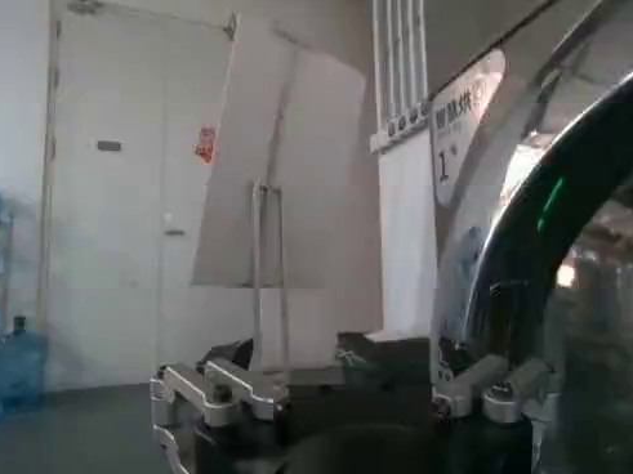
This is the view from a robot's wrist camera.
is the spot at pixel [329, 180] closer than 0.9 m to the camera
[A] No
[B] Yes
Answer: A
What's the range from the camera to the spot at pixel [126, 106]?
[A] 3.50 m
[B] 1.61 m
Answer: A
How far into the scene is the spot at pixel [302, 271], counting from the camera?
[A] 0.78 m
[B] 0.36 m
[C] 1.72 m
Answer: C
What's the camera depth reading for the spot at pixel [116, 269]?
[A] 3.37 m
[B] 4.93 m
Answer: A
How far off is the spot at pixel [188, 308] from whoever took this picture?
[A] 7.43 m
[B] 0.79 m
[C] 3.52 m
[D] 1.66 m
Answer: C
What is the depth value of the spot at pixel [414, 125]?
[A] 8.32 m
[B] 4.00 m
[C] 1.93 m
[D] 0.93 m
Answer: C
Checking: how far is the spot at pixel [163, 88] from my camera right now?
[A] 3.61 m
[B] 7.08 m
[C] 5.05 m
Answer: A
